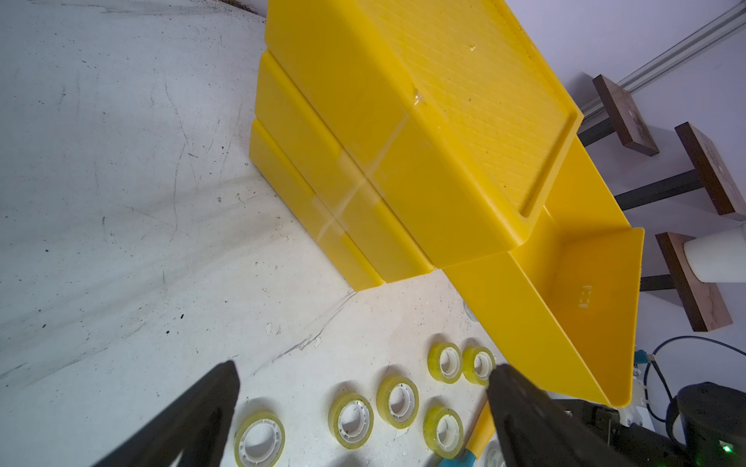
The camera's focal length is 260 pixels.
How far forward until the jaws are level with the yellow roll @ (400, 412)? 4.8 in in the pointing direction.
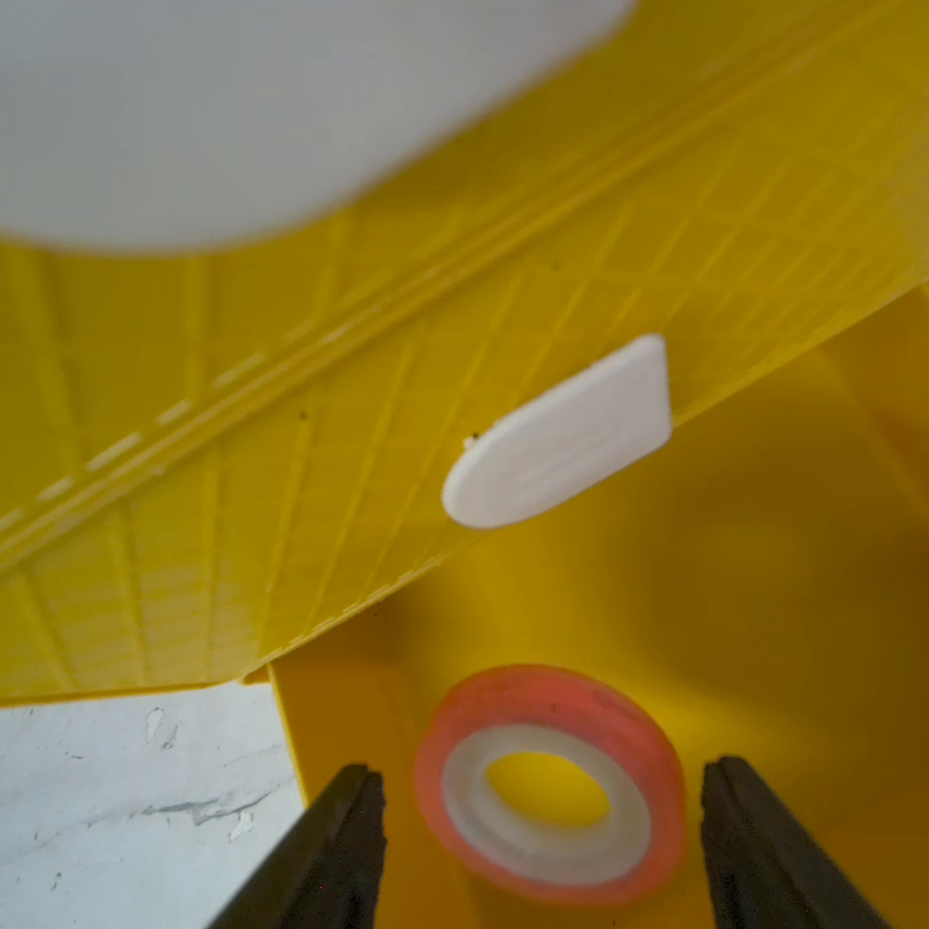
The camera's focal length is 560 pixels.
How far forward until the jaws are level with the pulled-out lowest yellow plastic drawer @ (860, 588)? 3.1 in in the pointing direction.
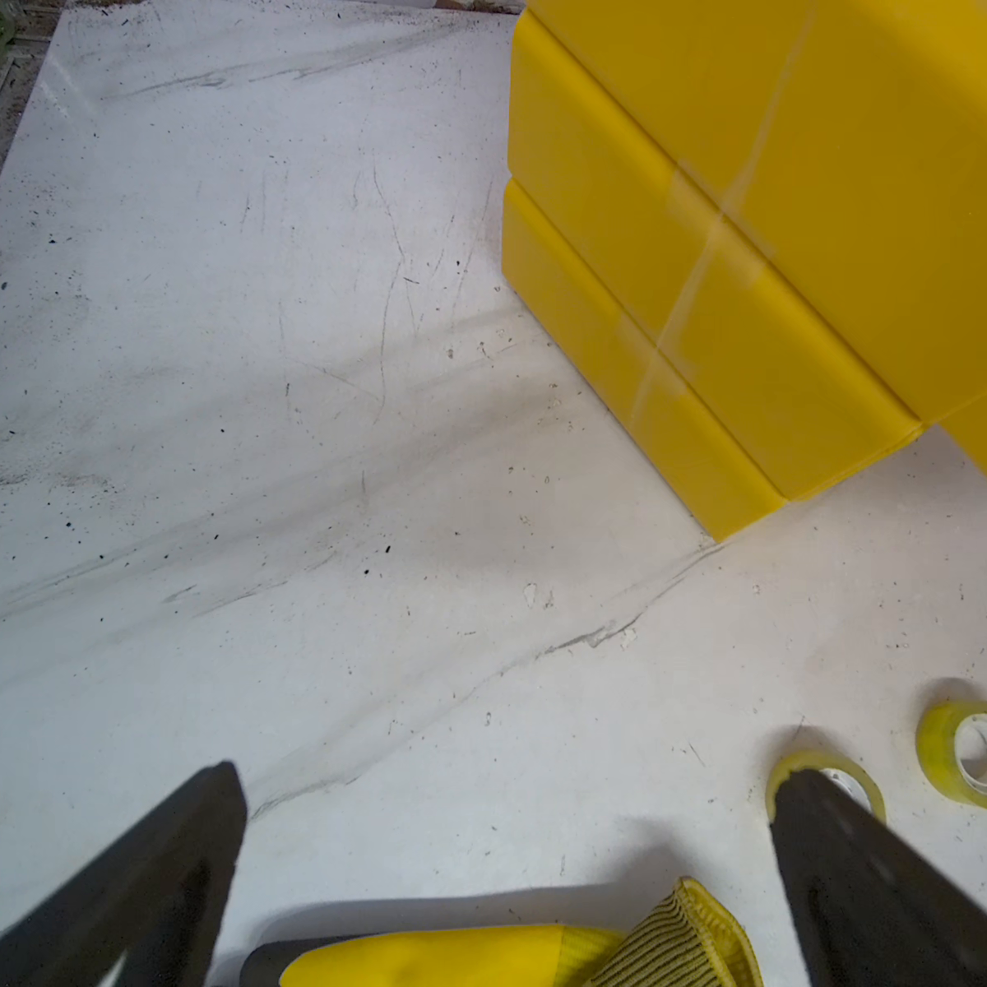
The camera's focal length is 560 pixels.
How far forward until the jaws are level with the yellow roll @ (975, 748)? 5.3 in in the pointing direction.
